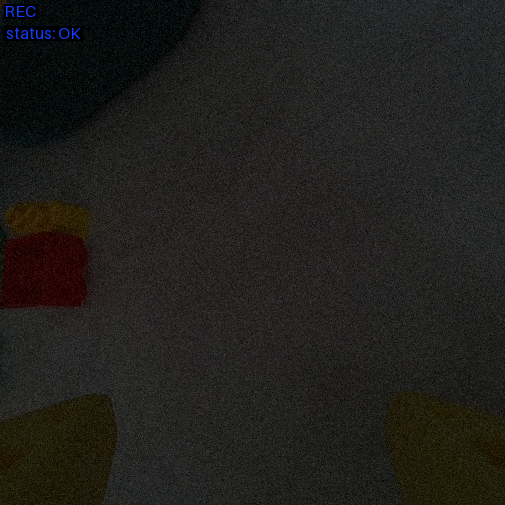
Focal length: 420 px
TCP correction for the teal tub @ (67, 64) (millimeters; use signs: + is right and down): [-70, -68]
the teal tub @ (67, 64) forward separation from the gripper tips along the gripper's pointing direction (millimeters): 111
